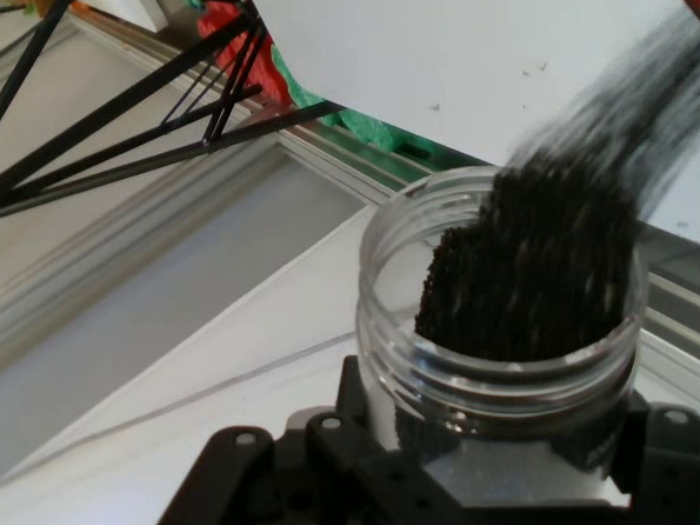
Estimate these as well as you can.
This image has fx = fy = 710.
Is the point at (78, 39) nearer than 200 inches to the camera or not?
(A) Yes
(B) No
A
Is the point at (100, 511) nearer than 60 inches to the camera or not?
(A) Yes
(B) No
A
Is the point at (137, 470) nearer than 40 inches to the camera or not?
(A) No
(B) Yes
B
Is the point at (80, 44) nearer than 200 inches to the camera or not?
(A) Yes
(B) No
A
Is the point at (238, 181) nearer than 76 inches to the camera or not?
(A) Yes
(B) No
A
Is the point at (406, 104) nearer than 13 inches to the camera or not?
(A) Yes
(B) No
B
